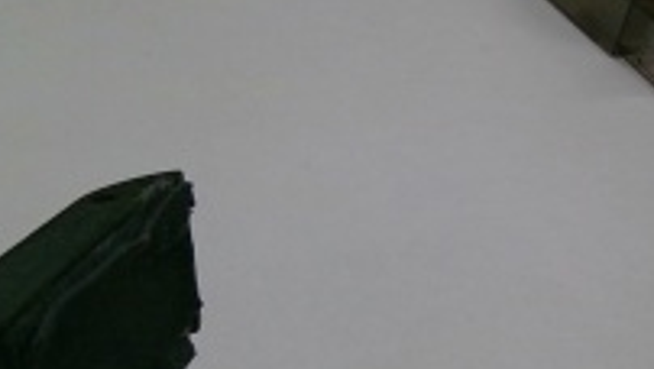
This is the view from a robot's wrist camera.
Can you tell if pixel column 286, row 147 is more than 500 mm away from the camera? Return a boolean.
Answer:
false
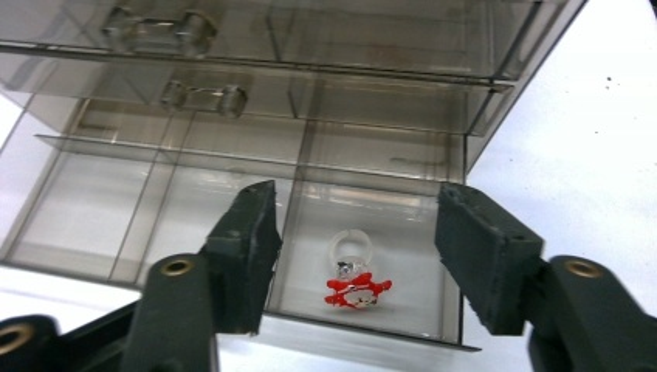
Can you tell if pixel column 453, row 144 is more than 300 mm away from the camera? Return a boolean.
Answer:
false
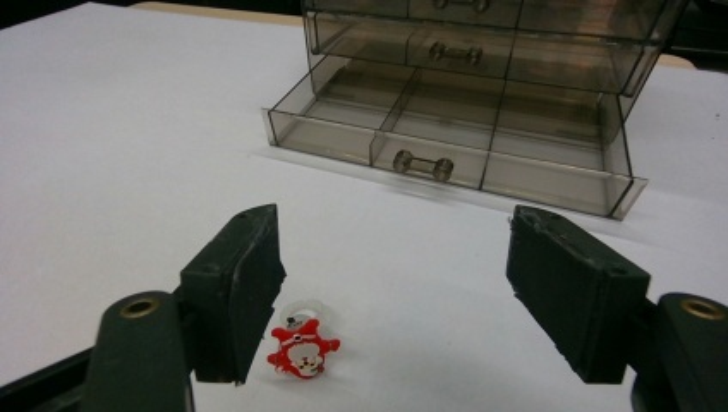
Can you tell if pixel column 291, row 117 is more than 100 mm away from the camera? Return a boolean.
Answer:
true
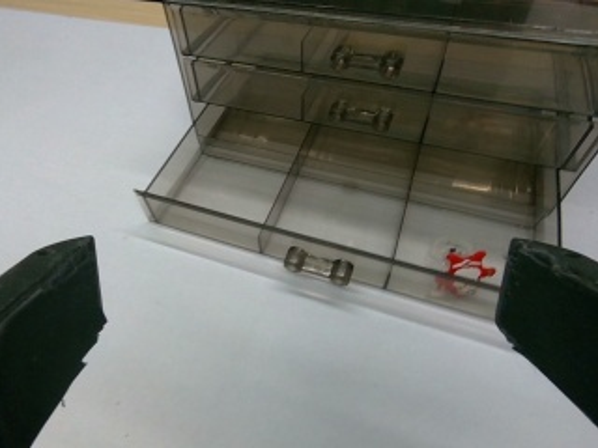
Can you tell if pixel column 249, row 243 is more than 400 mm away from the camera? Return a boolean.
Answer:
false
